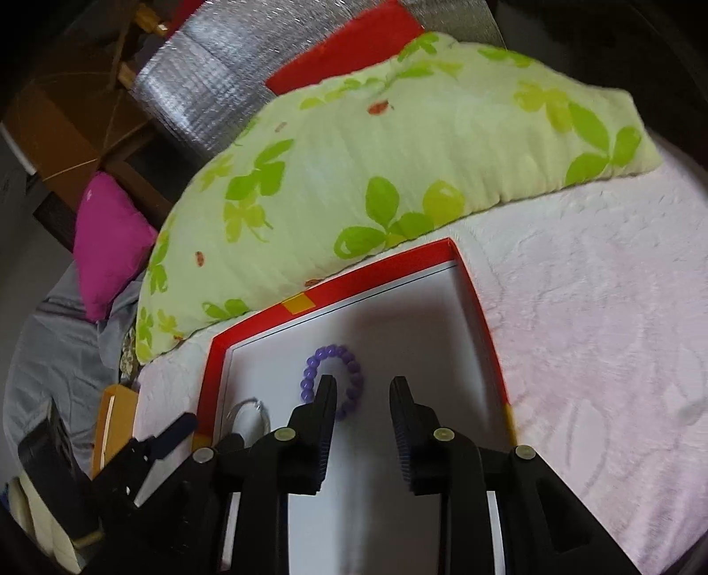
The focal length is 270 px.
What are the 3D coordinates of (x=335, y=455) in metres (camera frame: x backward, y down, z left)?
(-0.165, 0.096, 0.016)

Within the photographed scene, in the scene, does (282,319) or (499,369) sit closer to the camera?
(499,369)

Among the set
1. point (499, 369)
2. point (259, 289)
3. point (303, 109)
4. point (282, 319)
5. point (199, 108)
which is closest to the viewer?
point (499, 369)

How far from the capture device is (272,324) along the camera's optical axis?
0.25m

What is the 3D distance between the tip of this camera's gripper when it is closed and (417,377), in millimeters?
52

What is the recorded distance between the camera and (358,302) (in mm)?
220

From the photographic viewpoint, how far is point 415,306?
193 millimetres

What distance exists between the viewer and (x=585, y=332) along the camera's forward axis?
127 millimetres

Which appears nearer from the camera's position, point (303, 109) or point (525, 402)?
point (525, 402)

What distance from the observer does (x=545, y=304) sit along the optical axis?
0.15 metres

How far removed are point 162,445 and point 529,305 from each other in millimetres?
297

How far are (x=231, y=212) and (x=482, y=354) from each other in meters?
0.27

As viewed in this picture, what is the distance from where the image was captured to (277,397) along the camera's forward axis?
21.5 centimetres

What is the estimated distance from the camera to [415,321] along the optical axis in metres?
0.19

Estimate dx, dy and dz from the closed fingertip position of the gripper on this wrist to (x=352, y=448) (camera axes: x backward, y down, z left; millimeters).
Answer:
(-33, 53, 6)

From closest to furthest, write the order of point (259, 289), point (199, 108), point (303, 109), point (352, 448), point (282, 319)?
point (352, 448), point (282, 319), point (259, 289), point (303, 109), point (199, 108)

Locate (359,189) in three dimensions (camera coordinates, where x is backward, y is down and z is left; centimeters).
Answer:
(-20.4, -10.0, 0.0)

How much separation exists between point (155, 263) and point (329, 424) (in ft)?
1.37

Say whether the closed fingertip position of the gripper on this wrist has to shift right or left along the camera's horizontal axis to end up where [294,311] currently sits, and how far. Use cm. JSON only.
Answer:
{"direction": "left", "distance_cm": 5.8}

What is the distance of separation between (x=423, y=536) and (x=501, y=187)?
25.1cm

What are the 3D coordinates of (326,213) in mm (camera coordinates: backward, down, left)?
(-222, -85, 27)

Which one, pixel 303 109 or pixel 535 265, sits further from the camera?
pixel 303 109

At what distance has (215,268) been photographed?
27.7cm

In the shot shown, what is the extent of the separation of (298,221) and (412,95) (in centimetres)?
15.1

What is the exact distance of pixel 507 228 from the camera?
19.2 cm

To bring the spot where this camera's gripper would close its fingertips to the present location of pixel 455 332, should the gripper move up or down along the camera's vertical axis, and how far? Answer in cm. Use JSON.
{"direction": "up", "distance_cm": 2.3}

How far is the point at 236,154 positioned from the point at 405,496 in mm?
429
